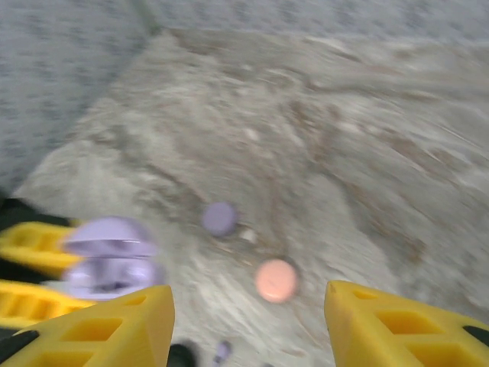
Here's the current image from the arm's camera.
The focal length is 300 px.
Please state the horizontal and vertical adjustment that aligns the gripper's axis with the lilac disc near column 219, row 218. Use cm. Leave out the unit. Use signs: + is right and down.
(-3.8, 15.0)

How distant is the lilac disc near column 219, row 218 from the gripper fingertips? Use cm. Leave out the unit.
31.9

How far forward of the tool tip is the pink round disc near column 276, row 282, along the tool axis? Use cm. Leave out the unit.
18.9

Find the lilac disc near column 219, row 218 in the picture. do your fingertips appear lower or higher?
lower

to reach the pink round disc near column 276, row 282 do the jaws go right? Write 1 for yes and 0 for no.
1

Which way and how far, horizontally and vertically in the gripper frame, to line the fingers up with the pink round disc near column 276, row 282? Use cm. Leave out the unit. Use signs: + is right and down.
(3.3, 17.9)

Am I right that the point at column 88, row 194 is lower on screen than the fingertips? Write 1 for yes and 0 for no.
0

